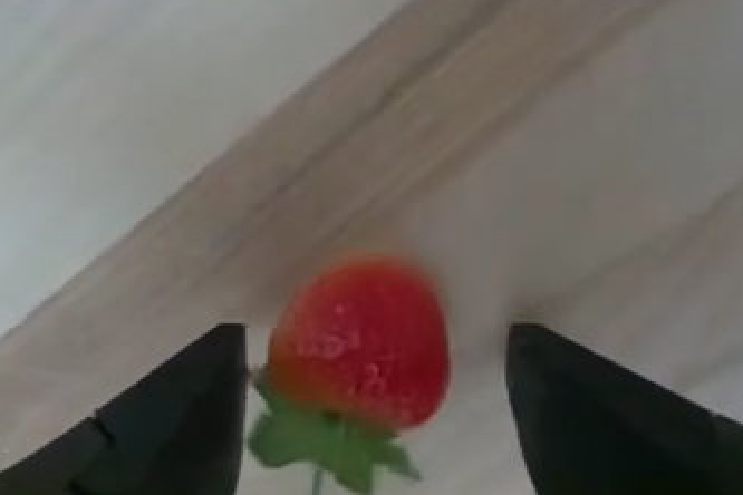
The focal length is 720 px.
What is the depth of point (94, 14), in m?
0.10
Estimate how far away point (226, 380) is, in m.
0.09
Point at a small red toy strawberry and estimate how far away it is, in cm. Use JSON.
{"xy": [353, 377], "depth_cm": 9.9}
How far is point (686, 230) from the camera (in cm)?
10.0
